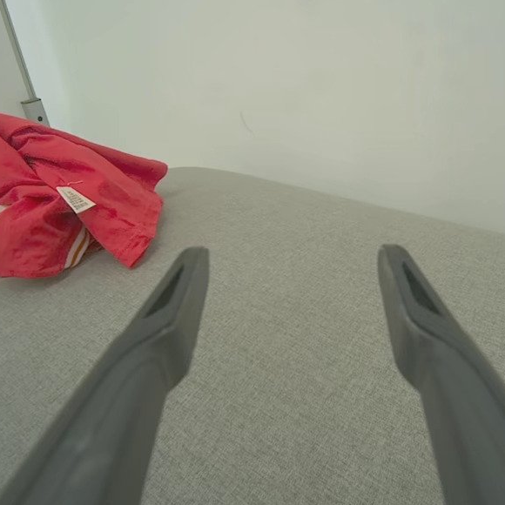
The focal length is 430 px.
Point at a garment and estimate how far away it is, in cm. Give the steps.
Position in the image: (47, 201)
Edge pixels: (43, 277), (69, 134)
Span in pixels = sqrt((69 - 43)^2 + (277 - 134)^2) = 145 px
Physical span: about 13.1 cm
Distance from the camera = focal length * physical span / span in pixels = 430 * 13.1 / 145 = 38.8 cm
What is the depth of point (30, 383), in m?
0.275
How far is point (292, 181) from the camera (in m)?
0.717
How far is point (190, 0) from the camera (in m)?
0.685
